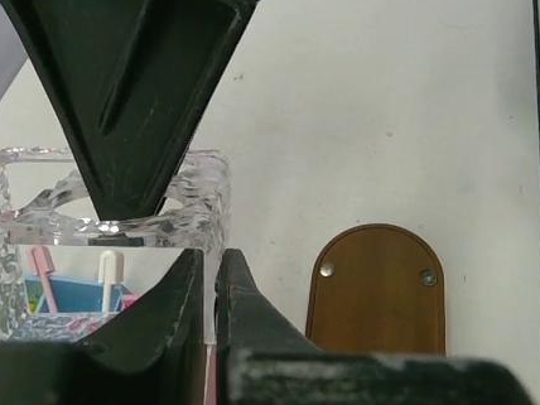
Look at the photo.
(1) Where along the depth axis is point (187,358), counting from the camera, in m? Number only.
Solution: 0.073
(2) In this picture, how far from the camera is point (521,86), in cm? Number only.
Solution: 49.8
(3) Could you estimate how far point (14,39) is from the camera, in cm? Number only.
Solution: 78.1
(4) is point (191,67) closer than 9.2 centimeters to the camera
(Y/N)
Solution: N
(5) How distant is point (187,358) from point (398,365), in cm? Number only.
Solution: 4.6
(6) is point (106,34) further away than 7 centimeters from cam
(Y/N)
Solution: Y
